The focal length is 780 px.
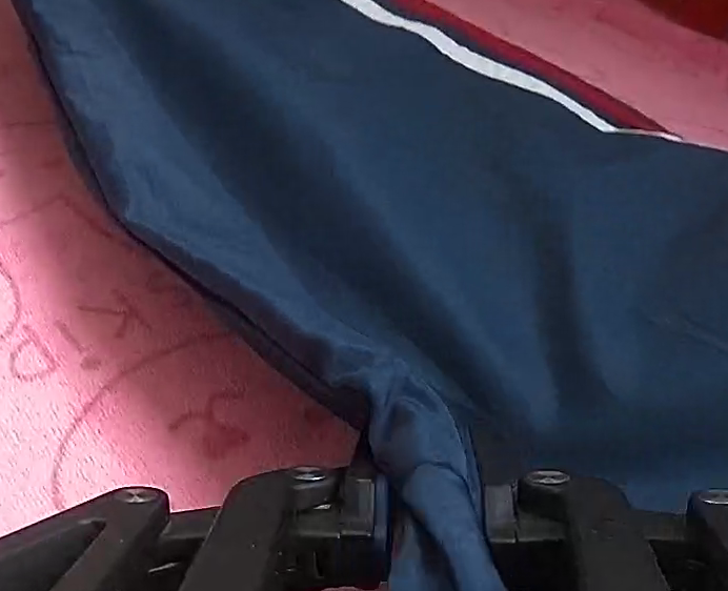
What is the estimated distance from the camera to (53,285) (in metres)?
0.202

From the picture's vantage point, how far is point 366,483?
0.352ft

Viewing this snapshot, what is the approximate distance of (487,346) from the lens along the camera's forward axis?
15.1 cm

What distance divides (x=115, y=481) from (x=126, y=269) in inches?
2.67

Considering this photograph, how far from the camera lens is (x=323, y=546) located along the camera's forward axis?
0.096 metres

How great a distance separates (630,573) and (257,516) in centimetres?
4.2

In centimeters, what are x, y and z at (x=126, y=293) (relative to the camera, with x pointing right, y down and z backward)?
(-6.2, 0.0, -20.2)

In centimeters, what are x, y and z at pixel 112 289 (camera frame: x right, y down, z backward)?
(-6.7, -0.1, -20.3)

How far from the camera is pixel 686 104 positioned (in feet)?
1.002

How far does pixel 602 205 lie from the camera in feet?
0.628

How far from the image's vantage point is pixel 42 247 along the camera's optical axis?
0.698 ft

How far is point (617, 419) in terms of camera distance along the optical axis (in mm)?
141

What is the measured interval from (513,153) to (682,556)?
137mm

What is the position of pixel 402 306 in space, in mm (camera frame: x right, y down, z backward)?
(8, 2, -163)

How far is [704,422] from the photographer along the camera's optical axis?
0.460 feet
